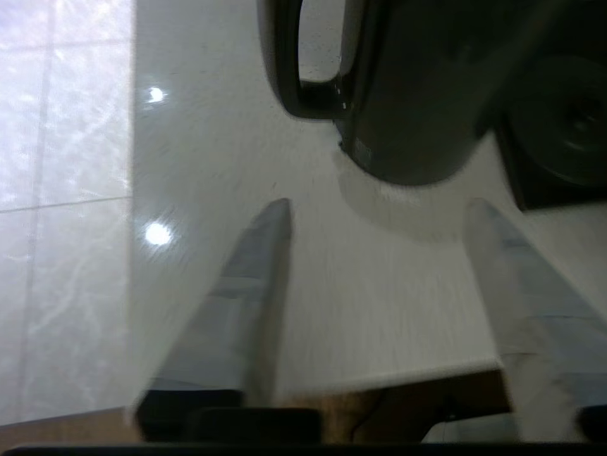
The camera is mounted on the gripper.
Between the point at [51, 68] and the point at [519, 196], the nearer to the camera turns out to be the point at [519, 196].
Measured point to point, the point at [51, 68] and the point at [214, 77] are 55 in apart.
Between the point at [214, 77] and the point at [70, 414], the nearer to the camera turns out to be the point at [214, 77].
The actual distance between the point at [570, 234] and the point at [442, 304] is close to 6 in.
